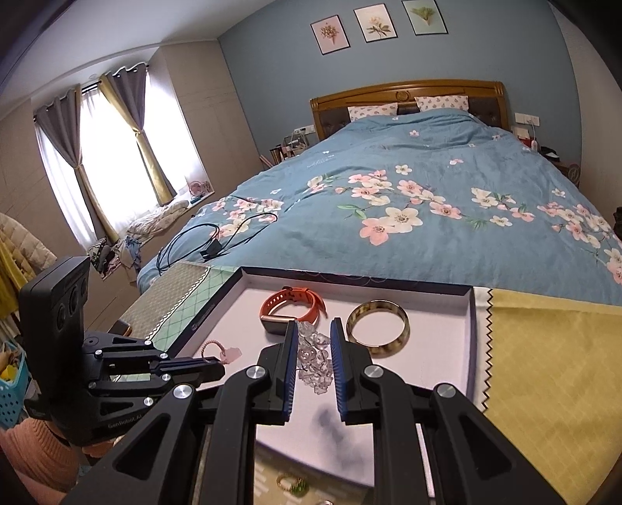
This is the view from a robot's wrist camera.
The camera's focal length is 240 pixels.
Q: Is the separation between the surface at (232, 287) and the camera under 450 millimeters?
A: yes
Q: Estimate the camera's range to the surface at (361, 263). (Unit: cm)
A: Approximately 43.7 centimeters.
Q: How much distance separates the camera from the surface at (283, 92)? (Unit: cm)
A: Its depth is about 204.1 centimeters.
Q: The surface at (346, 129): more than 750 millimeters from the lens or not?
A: yes
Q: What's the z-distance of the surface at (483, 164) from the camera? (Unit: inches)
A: About 28.1 inches from the camera.
